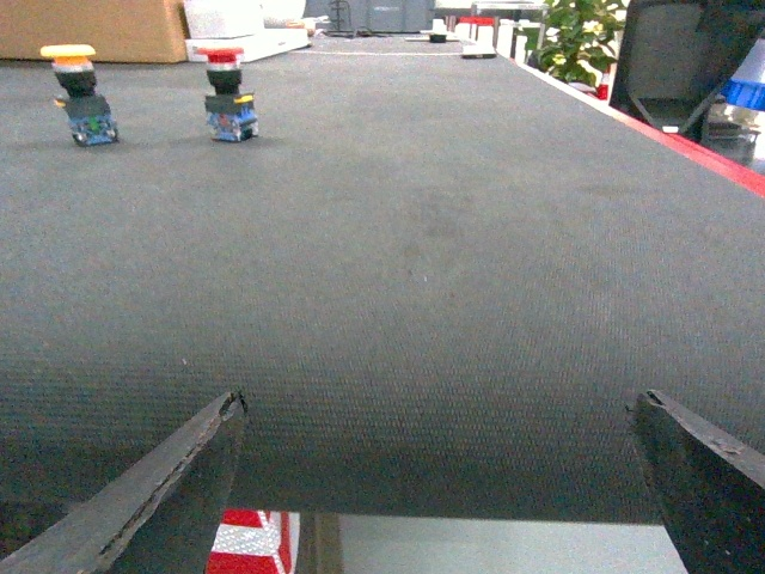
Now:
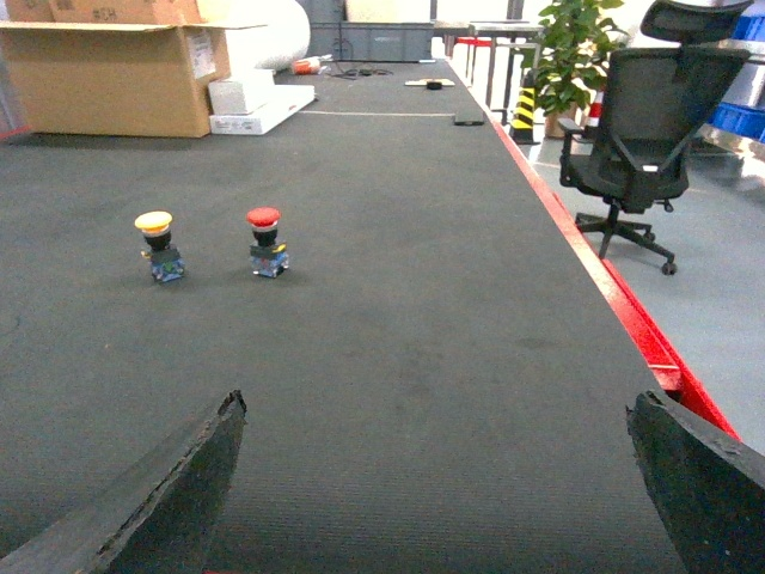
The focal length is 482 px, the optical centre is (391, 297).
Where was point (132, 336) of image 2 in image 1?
[21, 185]
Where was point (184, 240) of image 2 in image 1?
[127, 118]
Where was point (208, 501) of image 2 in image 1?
on the gripper
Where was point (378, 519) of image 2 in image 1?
[377, 385]
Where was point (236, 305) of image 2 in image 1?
[180, 161]
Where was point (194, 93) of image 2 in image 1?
[167, 9]
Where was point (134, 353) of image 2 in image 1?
[16, 199]
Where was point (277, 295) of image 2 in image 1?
[240, 154]
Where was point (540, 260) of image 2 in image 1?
[587, 134]
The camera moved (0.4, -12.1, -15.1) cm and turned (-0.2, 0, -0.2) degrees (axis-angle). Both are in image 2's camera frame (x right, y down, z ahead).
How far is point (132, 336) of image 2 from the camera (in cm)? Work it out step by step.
Same point in image 1: (21, 185)
Lens distortion: small
Without the rotation = (21, 185) rotated by (0.2, 0, 0.2) degrees = (21, 182)
Shift in y = 182 − 336 = -154 px
Pixels from centre = 182 − 297 = -115 px
Depth = (focal length × move down − pixels from centre × move ahead) ÷ shift = (482 × (-12.1) − (-115) × (-15.1)) ÷ (-154) = (-5832.2 − 1736.5) ÷ (-154) = -7568.7 ÷ (-154) = 49.1 cm
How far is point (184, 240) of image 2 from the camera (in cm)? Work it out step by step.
Same point in image 1: (127, 118)
Lens distortion: small
Without the rotation = (127, 118) rotated by (0.2, 0, 0.2) degrees = (127, 115)
Shift in y = 115 − 240 = -125 px
Pixels from centre = 115 − 297 = -182 px
Depth = (focal length × move down − pixels from centre × move ahead) ÷ shift = (482 × (-12.1) − (-182) × (-15.1)) ÷ (-125) = (-5832.2 − 2748.2) ÷ (-125) = -8580.4 ÷ (-125) = 68.6 cm
